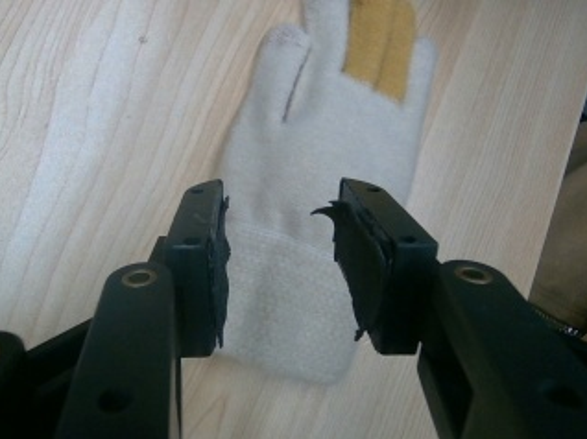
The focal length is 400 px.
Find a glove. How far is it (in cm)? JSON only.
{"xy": [318, 131], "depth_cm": 19.6}
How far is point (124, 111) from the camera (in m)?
0.189
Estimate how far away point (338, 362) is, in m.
0.177
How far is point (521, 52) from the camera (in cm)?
23.2
